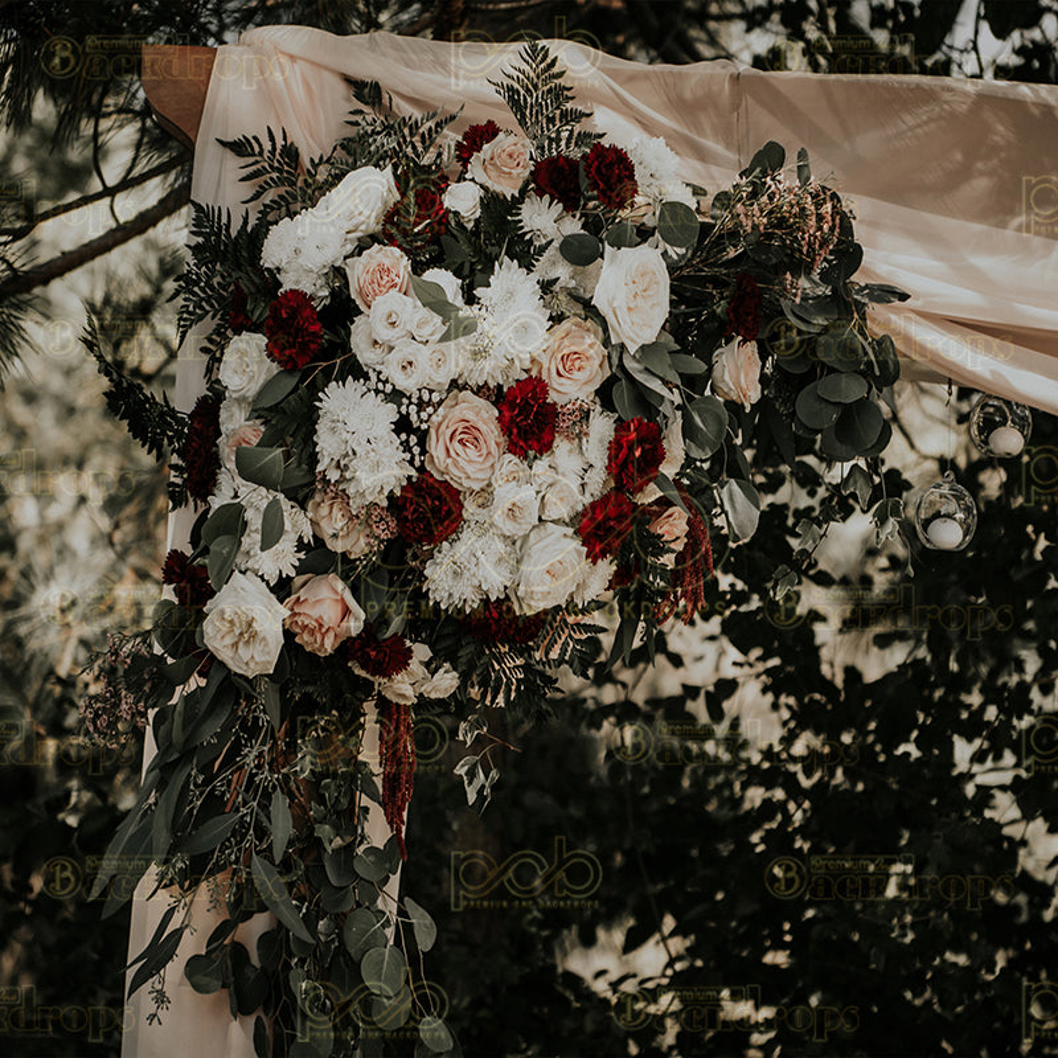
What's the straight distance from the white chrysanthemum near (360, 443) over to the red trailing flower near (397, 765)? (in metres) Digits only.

0.33

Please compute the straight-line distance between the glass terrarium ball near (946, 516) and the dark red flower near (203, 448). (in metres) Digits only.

0.83

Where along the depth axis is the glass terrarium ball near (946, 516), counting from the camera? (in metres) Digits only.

1.91

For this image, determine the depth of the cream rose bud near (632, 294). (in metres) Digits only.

1.54

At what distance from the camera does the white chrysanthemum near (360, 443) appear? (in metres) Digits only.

1.52

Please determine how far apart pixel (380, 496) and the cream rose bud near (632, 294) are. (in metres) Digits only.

0.29

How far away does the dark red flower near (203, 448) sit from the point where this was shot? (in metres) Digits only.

1.63

